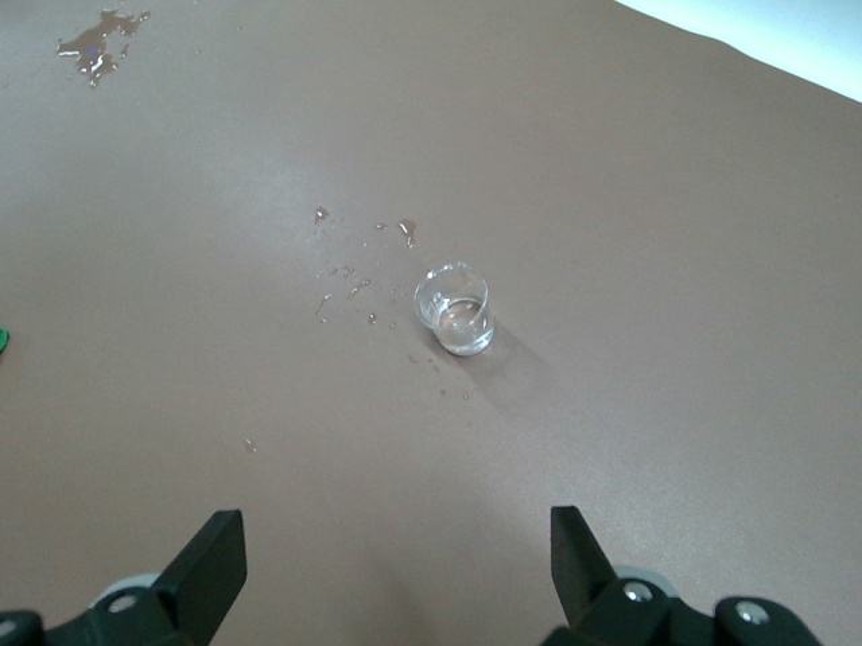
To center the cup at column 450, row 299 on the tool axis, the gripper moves 2.6cm to the right and 5.0cm up.
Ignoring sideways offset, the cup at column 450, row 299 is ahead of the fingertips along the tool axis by 26.1cm.
